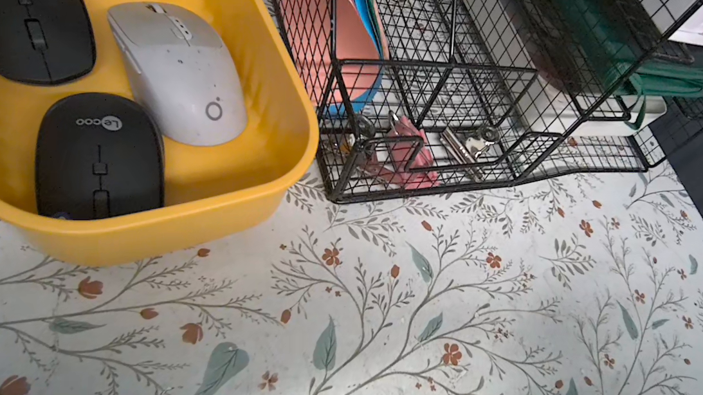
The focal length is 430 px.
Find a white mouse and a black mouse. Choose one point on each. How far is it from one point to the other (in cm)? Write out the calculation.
White mouse: at (177, 58), depth ≈ 26.0 cm
Black mouse: at (23, 4), depth ≈ 24.5 cm
Difference across the image ≈ 8.3 cm
Depth difference = 26.0 - 24.5 = 1.5 cm
Total distance = sqrt(difference across the image^2 + depth difference^2) = sqrt(8.3^2 + 1.5^2) = 8.4 cm
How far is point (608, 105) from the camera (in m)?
0.427
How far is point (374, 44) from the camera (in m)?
0.292
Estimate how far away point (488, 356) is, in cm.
31.6
